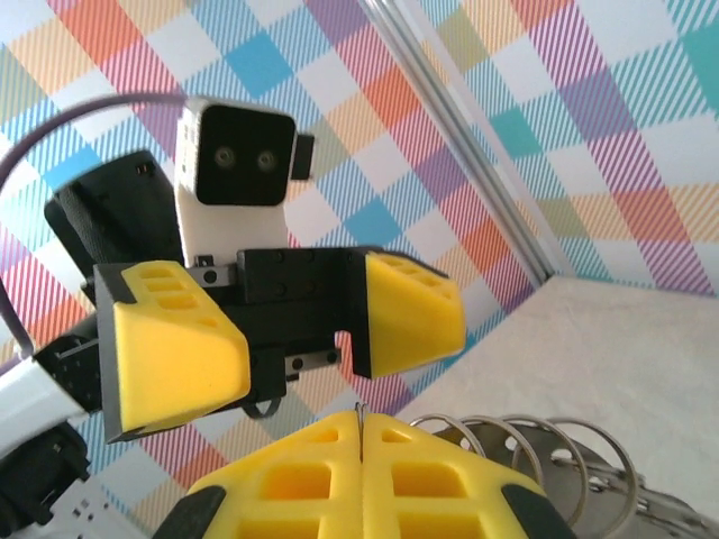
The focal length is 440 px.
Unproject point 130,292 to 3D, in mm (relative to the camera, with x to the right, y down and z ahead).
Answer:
(-63, 6, 124)

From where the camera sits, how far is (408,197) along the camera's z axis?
0.857m

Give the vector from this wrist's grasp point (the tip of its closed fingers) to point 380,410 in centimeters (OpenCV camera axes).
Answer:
(5.1, 24.4, 78.8)

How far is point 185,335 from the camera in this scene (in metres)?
0.109

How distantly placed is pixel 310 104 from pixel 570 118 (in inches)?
16.86

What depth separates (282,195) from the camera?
8.01 inches

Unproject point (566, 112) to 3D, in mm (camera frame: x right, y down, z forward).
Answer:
(304, -227, 628)

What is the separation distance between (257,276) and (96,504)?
0.445 meters

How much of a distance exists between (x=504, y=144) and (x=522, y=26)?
0.739 ft

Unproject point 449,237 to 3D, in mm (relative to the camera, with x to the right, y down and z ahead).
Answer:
(192, -67, 888)

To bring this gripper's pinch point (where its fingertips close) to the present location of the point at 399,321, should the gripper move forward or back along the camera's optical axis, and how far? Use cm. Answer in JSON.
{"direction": "forward", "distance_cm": 9.3}

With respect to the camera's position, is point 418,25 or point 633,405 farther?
point 418,25

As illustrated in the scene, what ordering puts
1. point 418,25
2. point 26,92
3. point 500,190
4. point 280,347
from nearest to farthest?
1. point 280,347
2. point 26,92
3. point 418,25
4. point 500,190

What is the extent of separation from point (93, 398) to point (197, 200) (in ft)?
0.556

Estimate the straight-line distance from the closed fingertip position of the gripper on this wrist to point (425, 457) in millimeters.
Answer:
24

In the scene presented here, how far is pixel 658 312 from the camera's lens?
2.069ft

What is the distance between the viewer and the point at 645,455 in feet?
1.551

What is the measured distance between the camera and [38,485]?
1.309ft

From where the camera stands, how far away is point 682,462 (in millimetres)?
444

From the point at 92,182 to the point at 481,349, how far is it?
73.5 centimetres

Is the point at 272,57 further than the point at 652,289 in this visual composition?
Yes

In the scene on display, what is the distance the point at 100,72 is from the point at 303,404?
66.5 cm

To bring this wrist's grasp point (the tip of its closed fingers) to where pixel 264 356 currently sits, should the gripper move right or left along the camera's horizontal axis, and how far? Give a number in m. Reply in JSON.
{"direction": "left", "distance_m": 0.041}

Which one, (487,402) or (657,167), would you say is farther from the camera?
(487,402)

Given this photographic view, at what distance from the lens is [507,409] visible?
657mm

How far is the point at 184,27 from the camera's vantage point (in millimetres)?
725

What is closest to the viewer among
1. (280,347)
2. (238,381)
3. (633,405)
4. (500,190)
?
(238,381)
